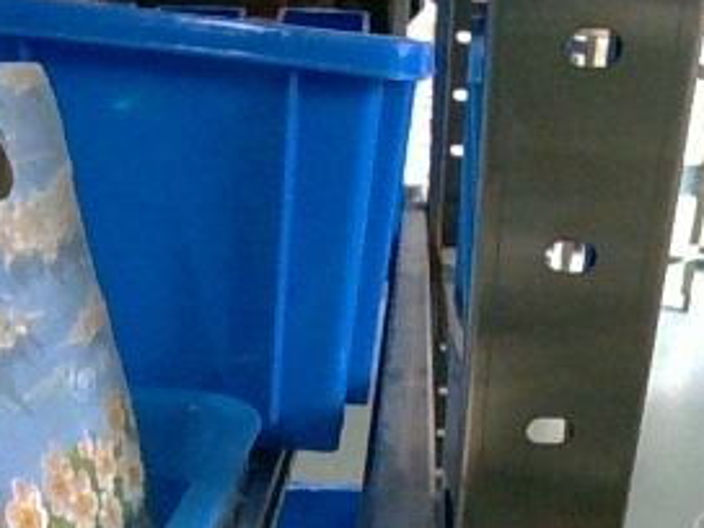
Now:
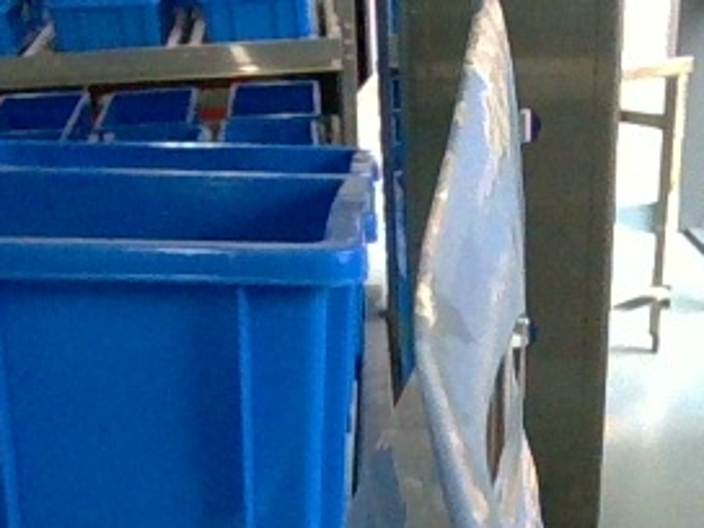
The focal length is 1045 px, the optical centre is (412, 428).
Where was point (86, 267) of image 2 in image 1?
[135, 37]
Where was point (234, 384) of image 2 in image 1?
[277, 181]
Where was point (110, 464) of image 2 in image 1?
[141, 257]
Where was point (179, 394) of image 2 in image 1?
[219, 188]
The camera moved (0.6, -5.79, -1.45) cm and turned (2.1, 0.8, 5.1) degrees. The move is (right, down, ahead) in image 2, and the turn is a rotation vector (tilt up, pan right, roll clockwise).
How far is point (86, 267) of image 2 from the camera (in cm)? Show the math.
In image 1: (135, 37)
Lens distortion: small
Corrected for the turn = (135, 37) rotated by (-2.1, -0.8, -5.1) degrees = (91, 105)
Parallax in y = 105 − 267 = -162 px
Pixels from centre = 105 − 428 = -323 px
Depth = (focal length × move down − pixels from centre × move ahead) / parallax = (1045 × (-5.79) − (-323) × (-1.45)) / (-162) = (-6050.55 − 468.35) / (-162) = -6518.9 / (-162) = 40.2 cm
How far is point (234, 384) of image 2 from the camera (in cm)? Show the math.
In image 1: (277, 181)
Lens distortion: small
Corrected for the turn = (277, 181) rotated by (-2.1, -0.8, -5.1) degrees = (244, 234)
Parallax in y = 234 − 384 = -150 px
Pixels from centre = 234 − 428 = -194 px
Depth = (focal length × move down − pixels from centre × move ahead) / parallax = (1045 × (-5.79) − (-194) × (-1.45)) / (-150) = (-6050.55 − 281.3) / (-150) = -6331.85 / (-150) = 42.2 cm
